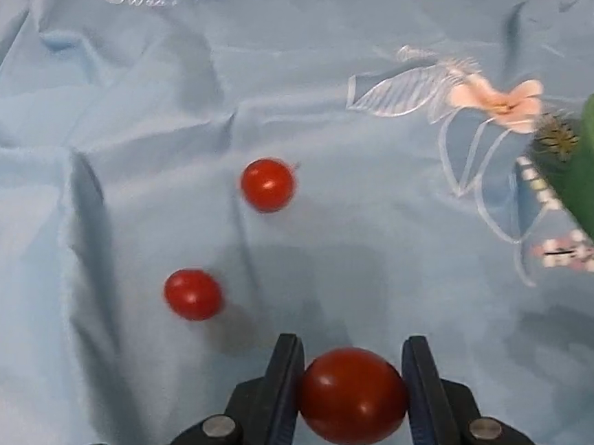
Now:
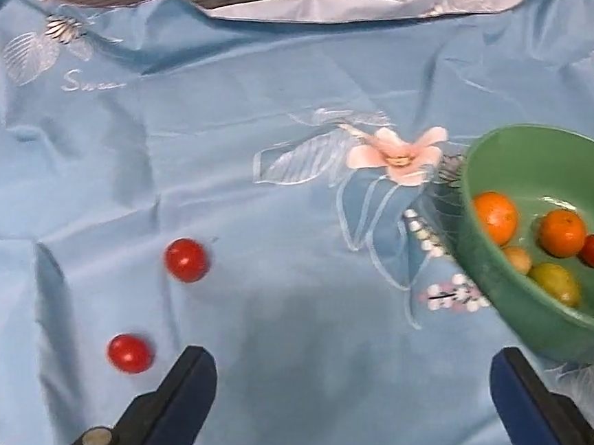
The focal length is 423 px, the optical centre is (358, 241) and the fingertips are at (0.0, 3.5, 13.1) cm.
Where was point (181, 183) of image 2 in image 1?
[262, 97]
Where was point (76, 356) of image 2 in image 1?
[117, 295]
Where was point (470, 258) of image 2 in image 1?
[586, 216]
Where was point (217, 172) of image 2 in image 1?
[303, 91]
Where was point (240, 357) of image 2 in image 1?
[333, 306]
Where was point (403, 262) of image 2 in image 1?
[513, 213]
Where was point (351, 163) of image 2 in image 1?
[454, 101]
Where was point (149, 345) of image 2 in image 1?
[219, 286]
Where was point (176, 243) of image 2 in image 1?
[257, 163]
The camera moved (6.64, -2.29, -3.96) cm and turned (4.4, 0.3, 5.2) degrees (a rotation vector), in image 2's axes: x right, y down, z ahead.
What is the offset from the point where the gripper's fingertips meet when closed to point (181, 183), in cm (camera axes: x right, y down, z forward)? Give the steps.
In image 1: (262, 97)
Lens distortion: too large to triangulate
Estimated depth ~ 30.9 cm
Right of the camera ~ -13.9 cm
Down from the camera ~ -4.6 cm
From the fingertips = (right, down, depth) - fingertips = (-13.9, -4.6, 30.9) - (0.0, 3.5, 13.1) = (-13.9, -8.1, 17.8) cm
If I closed now, would that point be between the fingertips? no
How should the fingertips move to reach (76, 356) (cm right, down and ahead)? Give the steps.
In image 1: (117, 295)
Lens distortion: too large to triangulate
Estimated depth ~ 23.0 cm
Right of the camera ~ -19.0 cm
Down from the camera ~ 7.7 cm
From the fingertips = (right, down, depth) - fingertips = (-19.0, 7.7, 23.0) - (0.0, 3.5, 13.1) = (-19.0, 4.2, 9.9) cm
If I closed now, would that point be between the fingertips? no
